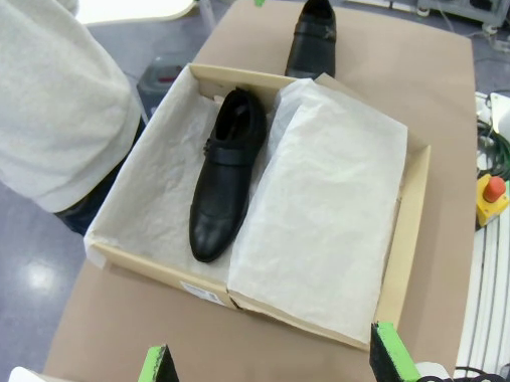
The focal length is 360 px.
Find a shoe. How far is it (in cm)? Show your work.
Location: (220, 197)
Edge pixels: (204, 262), (248, 91)
Size in the image = √((248 − 204)² + (262 − 91)²) = 177 px
Physical size ≈ 25.4 cm
Depth = focal length × physical size ÷ size in the image = 360 × 25.4 ÷ 177 = 51.7 cm
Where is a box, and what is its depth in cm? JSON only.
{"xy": [216, 81], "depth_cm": 53.9}
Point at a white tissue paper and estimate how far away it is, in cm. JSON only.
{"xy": [308, 257], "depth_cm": 41.8}
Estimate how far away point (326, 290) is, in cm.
41.9
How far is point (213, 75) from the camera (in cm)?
52.7
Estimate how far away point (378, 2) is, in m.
2.034
